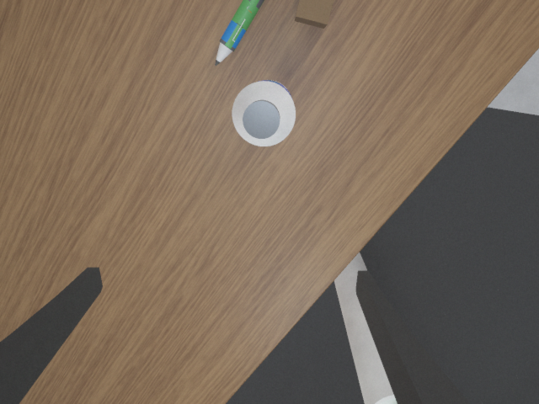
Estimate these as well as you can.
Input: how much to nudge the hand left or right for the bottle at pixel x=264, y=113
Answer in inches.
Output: 0.3 in to the right
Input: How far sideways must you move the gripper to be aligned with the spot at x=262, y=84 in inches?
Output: 0.3 in to the right
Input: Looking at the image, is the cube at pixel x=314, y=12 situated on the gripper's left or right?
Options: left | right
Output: right
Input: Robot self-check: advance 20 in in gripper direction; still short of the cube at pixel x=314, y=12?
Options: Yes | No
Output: No
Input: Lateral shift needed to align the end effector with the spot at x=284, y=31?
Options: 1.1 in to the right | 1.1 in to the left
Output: 1.1 in to the right
